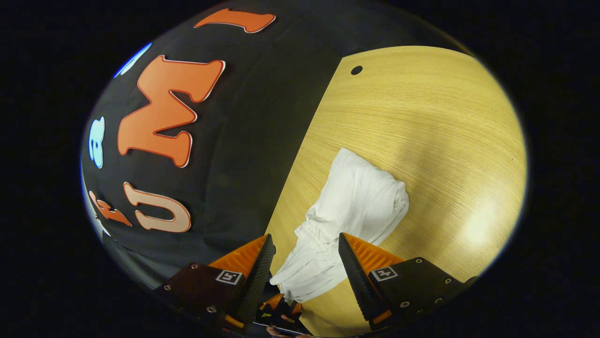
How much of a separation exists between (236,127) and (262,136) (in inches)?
3.84

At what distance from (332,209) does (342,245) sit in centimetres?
20.0

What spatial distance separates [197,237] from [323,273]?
63.1 centimetres

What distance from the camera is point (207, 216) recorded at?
514 mm

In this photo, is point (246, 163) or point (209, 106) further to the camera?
point (246, 163)

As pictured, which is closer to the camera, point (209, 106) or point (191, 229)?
point (209, 106)

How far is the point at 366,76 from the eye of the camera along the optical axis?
336 millimetres

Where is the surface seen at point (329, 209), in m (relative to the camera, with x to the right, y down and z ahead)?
(0.064, 0.093, 0.326)

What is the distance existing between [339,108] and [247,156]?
0.351m

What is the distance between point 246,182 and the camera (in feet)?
1.730

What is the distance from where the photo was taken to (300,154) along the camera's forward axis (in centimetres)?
57.4

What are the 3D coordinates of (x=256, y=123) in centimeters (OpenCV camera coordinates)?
(-14.0, -17.8, 43.6)

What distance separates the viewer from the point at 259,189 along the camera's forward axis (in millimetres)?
578

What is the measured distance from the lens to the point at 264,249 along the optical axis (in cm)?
10.9

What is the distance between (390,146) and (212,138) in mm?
468

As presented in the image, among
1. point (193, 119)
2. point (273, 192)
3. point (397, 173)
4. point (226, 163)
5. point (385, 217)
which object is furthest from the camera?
point (273, 192)

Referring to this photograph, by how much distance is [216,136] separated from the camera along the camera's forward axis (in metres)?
0.387

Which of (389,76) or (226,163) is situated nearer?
(389,76)

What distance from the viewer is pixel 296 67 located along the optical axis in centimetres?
39.1

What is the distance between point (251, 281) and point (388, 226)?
0.212 meters

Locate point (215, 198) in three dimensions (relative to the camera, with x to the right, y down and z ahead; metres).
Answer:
(-0.322, 0.109, 0.491)

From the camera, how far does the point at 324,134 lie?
47.2 centimetres

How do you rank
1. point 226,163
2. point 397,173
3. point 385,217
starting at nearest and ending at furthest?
point 385,217 → point 397,173 → point 226,163
